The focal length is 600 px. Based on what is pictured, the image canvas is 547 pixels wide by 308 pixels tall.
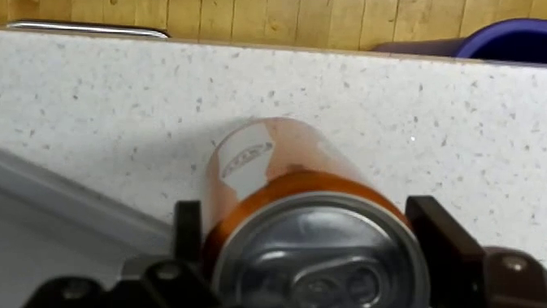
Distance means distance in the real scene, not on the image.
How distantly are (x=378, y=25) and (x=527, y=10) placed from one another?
294 millimetres

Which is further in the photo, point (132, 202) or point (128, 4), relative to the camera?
point (128, 4)

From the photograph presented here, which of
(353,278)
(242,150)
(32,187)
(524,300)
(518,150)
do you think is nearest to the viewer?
(524,300)

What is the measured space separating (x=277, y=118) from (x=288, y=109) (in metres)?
0.022

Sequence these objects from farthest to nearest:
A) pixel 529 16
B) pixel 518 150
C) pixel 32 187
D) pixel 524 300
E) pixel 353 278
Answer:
pixel 529 16
pixel 518 150
pixel 32 187
pixel 353 278
pixel 524 300

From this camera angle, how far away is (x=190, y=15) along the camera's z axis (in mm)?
1143

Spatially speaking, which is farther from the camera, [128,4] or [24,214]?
[128,4]

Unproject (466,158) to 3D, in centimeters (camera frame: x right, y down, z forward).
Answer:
(8.0, 0.2, 26.4)

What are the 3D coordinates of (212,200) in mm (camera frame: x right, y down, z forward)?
(-18, 13, 171)

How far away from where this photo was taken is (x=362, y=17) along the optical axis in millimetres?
1205

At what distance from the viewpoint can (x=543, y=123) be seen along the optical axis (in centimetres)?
26.4

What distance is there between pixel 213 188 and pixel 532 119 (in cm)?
15.0

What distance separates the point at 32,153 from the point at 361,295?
0.515 feet

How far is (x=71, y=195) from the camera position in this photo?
238 mm

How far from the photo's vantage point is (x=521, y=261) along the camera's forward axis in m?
0.131

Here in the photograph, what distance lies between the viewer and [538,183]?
10.63 inches

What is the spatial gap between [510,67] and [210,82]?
4.77 inches

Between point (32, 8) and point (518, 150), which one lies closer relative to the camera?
point (518, 150)

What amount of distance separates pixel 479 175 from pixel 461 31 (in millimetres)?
1051

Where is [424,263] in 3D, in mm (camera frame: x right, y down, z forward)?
(37, 27, 152)

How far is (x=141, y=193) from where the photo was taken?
9.87 inches

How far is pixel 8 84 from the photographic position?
0.235 metres

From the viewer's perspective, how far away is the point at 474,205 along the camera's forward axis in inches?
10.59
